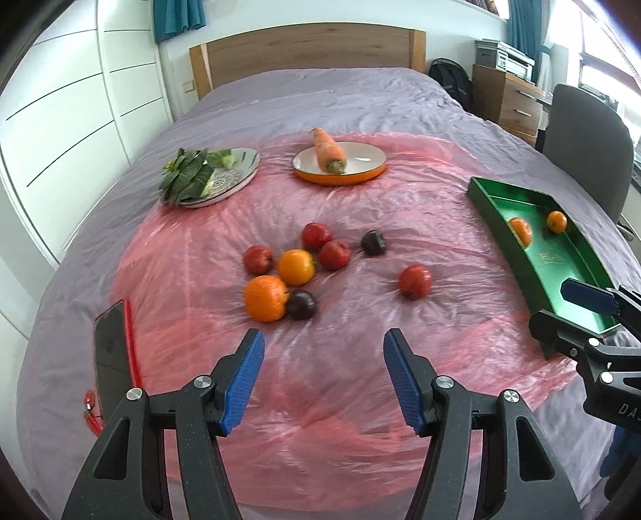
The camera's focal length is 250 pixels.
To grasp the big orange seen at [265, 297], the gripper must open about 0.04 meters.
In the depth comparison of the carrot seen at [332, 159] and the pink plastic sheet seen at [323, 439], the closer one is the pink plastic sheet.
